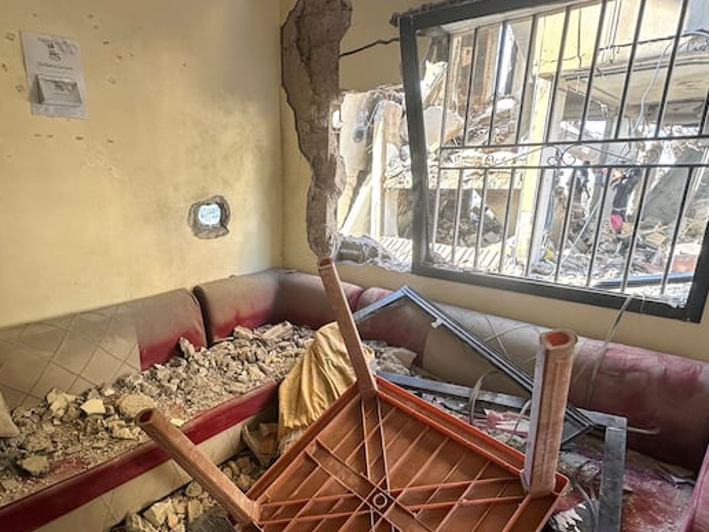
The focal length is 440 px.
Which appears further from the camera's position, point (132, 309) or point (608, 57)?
point (608, 57)

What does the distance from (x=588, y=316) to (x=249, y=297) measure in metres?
1.79

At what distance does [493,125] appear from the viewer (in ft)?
8.88

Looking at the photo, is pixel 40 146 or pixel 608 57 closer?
pixel 40 146

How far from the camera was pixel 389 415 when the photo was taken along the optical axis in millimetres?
1566

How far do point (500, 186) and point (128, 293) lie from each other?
107 inches

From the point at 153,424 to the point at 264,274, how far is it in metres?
1.89

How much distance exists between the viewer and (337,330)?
219 centimetres

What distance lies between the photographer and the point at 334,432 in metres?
1.54

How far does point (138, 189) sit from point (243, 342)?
1.04 m

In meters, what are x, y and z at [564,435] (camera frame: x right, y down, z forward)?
(0.76, 0.65, 1.77)

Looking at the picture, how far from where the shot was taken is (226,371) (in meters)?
2.16

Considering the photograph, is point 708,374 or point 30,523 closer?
point 30,523

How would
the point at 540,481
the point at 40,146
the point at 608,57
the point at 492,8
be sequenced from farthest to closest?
the point at 608,57 > the point at 492,8 > the point at 40,146 > the point at 540,481

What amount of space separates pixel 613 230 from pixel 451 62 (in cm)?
162

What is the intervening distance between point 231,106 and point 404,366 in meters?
1.88

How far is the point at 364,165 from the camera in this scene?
3744 millimetres

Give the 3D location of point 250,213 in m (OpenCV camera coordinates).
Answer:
(-0.73, -0.35, 2.95)

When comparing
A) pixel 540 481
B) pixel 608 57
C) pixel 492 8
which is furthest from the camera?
pixel 608 57

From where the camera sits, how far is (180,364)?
2186mm

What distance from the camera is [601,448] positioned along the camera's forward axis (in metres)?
1.83

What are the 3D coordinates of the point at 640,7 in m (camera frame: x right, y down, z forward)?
(1.08, -0.99, 2.05)

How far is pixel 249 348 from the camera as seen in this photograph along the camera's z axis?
2377mm
